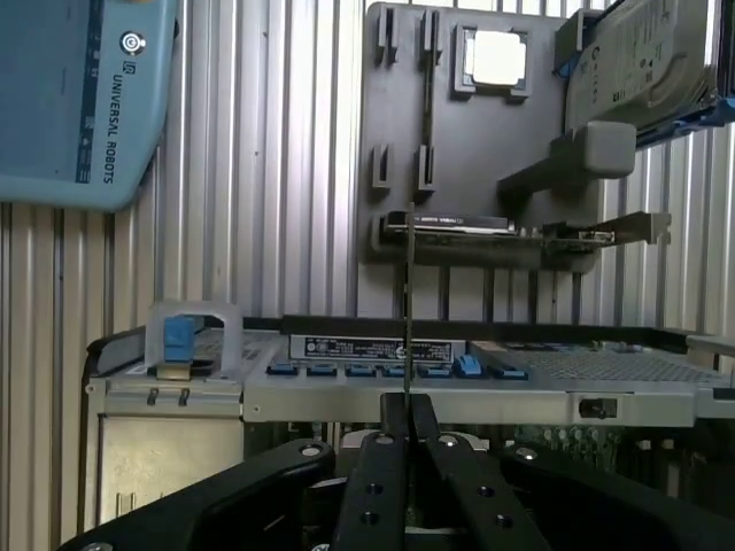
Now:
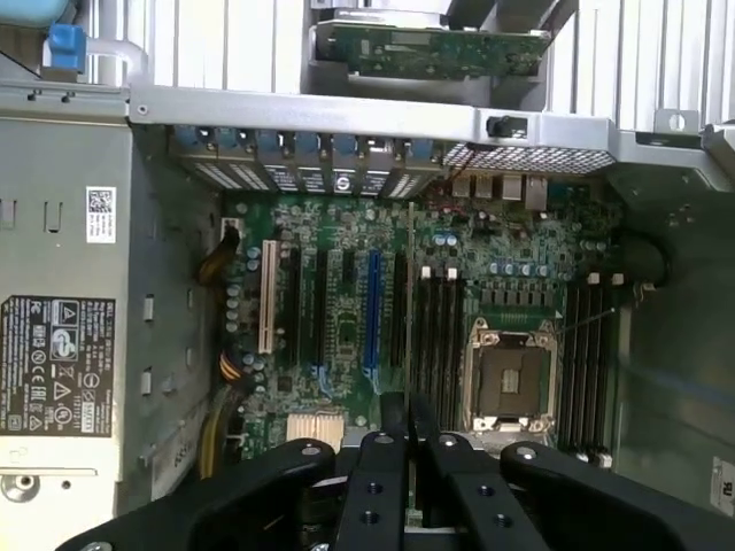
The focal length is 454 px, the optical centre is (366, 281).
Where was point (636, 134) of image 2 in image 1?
[714, 391]
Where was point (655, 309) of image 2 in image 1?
[707, 481]
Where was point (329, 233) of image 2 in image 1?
hidden
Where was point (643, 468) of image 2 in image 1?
out of view
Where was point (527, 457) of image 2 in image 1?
on the gripper
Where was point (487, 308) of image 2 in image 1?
hidden
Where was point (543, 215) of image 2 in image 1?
hidden
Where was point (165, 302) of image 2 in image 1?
hidden
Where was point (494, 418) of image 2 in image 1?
out of view
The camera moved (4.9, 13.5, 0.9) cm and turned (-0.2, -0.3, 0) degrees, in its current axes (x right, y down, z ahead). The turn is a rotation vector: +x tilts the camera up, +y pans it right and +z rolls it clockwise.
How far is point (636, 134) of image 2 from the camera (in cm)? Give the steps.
In image 1: (714, 391)
Lens distortion: small
With the camera's turn undone = (714, 391) rotated by (0.2, 0.3, 0) degrees = (717, 390)
Parallax in y = 390 - 134 = 256 px
Pixels from centre = 390 - 281 = 109 px
Depth = (focal length * move down - pixels from centre * move ahead) / parallax = (454 * 13.5 - 109 * 0.9) / 256 = (6129 - 98.1) / 256 = 6030.9 / 256 = 23.6 cm
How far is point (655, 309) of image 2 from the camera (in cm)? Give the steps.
In image 1: (707, 481)
Lens distortion: small
With the camera's turn undone = (707, 481) rotated by (0.2, 0.3, 0) degrees = (710, 480)
Parallax in y = 480 - 309 = 171 px
Pixels from centre = 480 - 281 = 199 px
Depth = (focal length * move down - pixels from centre * move ahead) / parallax = (454 * 13.5 - 199 * 0.9) / 171 = (6129 - 179.1) / 171 = 5949.9 / 171 = 34.8 cm
